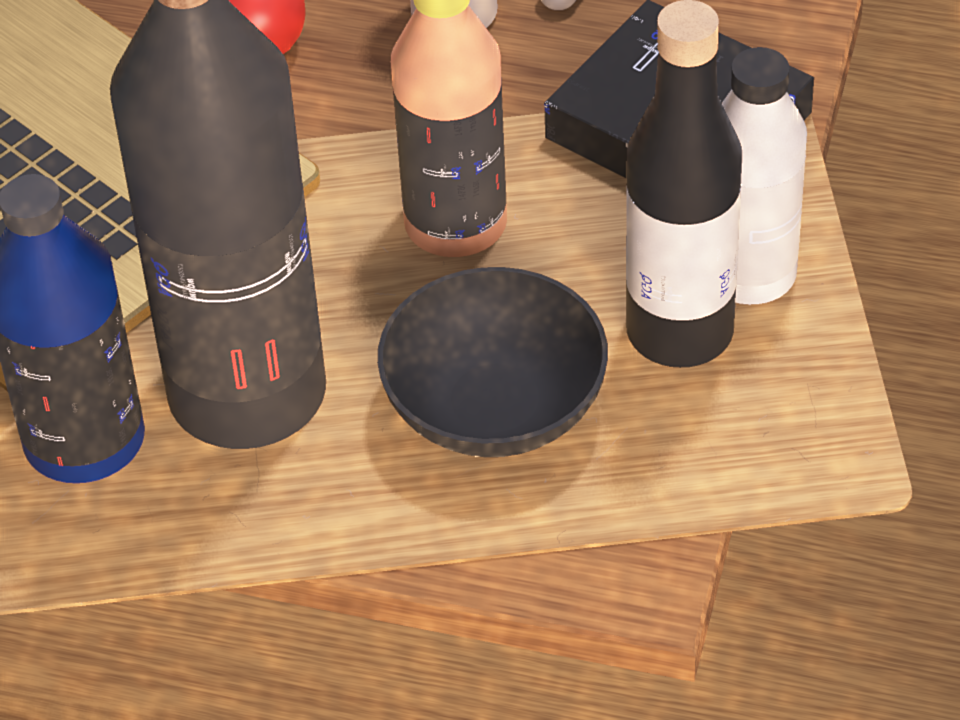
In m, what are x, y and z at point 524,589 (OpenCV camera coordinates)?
(0.023, 0.119, 1.487)

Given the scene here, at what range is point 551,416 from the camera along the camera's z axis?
1550mm

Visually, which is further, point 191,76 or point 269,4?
point 269,4

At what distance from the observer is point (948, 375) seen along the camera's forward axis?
2590mm

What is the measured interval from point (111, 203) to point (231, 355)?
203mm

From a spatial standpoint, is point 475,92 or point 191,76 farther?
point 475,92

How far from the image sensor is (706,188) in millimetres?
1470

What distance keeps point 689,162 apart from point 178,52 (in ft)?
0.899

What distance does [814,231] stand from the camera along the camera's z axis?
1.637 m

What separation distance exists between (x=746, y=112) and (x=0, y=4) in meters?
0.514

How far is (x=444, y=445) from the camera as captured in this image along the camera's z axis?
4.946 feet

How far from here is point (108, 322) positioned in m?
1.466

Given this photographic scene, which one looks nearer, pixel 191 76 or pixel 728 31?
pixel 191 76

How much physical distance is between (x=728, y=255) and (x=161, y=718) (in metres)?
1.012

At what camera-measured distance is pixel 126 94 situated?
1.380 metres

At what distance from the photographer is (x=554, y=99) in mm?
1669

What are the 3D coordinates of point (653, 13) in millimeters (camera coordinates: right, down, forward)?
(104, -207, 1713)

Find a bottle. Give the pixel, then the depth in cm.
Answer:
[683,201], 147.4 cm
